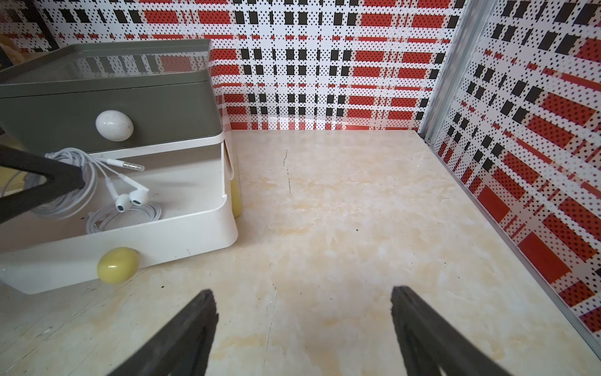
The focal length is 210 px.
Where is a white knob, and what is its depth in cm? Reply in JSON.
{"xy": [113, 123], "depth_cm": 20.8}
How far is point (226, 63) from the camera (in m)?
0.524
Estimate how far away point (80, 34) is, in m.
0.475
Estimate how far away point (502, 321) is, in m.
0.252
